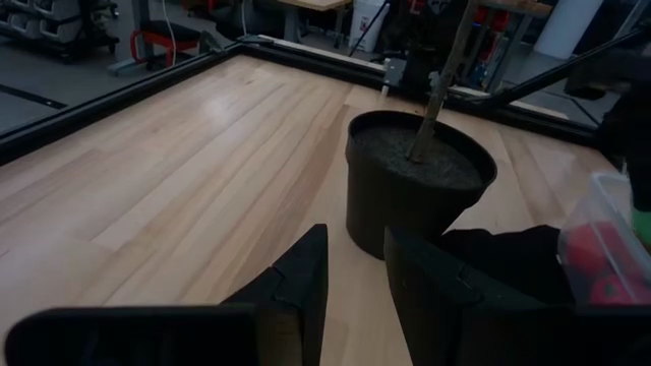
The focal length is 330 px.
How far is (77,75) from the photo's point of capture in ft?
8.566

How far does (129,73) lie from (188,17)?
92.8 cm

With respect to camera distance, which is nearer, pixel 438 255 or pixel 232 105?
pixel 438 255

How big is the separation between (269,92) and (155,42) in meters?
2.768

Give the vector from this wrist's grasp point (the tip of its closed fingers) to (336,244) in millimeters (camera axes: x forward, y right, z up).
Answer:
(191, -3, -34)

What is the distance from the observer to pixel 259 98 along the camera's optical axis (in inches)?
20.76

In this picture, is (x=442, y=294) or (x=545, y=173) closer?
(x=442, y=294)

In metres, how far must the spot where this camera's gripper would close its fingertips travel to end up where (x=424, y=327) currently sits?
0.040

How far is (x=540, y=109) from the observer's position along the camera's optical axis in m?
0.664

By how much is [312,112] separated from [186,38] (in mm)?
2764

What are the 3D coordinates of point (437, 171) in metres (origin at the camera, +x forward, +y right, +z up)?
(0.270, 0.090, 0.012)

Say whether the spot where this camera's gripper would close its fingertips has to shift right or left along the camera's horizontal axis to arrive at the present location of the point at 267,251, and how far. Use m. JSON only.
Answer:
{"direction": "left", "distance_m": 0.062}

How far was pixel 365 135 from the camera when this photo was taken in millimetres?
293

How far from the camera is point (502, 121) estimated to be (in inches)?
24.46

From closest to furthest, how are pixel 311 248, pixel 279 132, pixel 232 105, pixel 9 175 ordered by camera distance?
pixel 311 248, pixel 9 175, pixel 279 132, pixel 232 105

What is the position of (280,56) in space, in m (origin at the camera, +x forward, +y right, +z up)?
(0.681, -0.099, 0.269)

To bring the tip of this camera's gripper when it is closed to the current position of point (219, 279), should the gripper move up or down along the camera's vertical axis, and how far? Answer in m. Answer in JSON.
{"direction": "down", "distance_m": 0.051}

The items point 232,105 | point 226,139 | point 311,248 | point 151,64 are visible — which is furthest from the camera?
point 151,64

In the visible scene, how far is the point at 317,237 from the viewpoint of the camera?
93mm

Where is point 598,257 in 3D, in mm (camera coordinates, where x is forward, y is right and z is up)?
(262, 218, -58)

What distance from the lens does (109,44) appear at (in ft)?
9.907

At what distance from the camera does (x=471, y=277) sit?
69mm

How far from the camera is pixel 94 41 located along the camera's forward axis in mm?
2927

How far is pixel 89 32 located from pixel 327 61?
10.660ft

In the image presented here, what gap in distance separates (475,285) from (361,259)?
23.1cm

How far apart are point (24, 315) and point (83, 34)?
362.7cm
